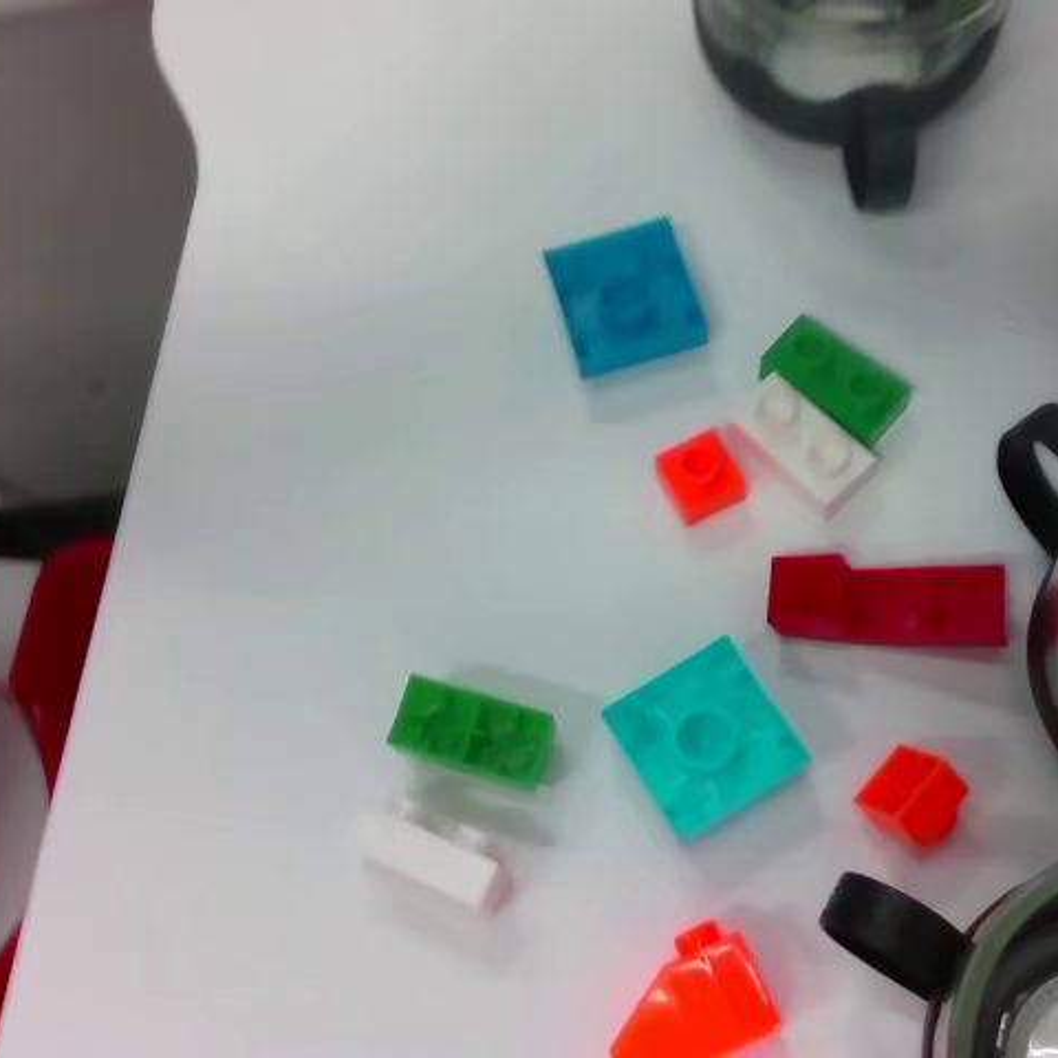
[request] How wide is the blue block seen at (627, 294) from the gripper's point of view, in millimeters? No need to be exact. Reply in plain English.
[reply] The physical width of the blue block seen at (627, 294) comes out to 31 millimeters.
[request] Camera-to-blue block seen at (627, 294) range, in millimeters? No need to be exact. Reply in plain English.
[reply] Measured from the camera, the blue block seen at (627, 294) is 312 millimeters away.
